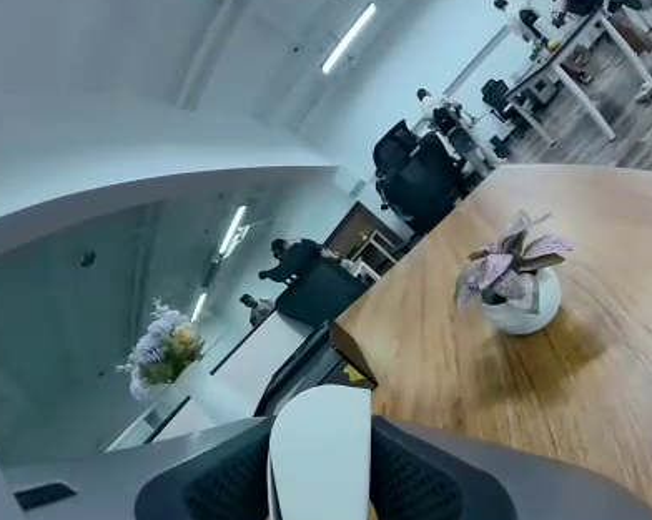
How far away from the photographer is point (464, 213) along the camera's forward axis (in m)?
0.569

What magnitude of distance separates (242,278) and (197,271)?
1078 millimetres

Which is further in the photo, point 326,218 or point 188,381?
point 326,218

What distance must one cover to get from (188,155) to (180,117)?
952 millimetres

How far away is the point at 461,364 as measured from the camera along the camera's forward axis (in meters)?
0.208

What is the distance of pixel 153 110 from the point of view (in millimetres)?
2157

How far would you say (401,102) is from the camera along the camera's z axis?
415.1 centimetres

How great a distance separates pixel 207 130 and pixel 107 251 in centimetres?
218.2

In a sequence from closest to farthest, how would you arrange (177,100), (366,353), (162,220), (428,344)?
(428,344)
(366,353)
(177,100)
(162,220)

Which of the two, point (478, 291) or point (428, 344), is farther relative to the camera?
point (428, 344)

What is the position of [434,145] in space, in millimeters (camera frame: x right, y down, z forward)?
(593, -642, 1288)

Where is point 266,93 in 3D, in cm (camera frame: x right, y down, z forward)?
(-91.5, -265.0, 363.5)

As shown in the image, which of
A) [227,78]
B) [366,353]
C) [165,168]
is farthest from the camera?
[227,78]

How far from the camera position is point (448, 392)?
0.632 feet

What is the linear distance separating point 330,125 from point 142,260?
4.175 m

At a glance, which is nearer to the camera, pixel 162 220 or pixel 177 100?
pixel 177 100

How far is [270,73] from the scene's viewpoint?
3357 mm

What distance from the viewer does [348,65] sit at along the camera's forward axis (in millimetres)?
4184

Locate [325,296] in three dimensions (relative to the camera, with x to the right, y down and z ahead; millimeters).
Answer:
(-4, 189, 1289)

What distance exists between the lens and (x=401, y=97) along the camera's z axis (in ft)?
13.520

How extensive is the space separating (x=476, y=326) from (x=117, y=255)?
4.296 m

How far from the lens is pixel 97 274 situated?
2922 mm

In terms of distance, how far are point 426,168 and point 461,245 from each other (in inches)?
38.18
